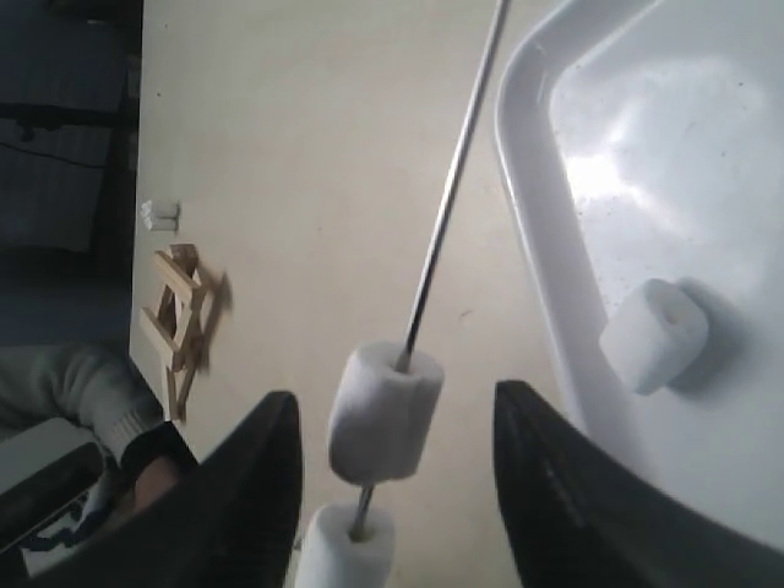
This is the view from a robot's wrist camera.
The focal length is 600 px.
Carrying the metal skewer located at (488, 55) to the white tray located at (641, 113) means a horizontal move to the right in the frame.
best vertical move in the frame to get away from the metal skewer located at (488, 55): down
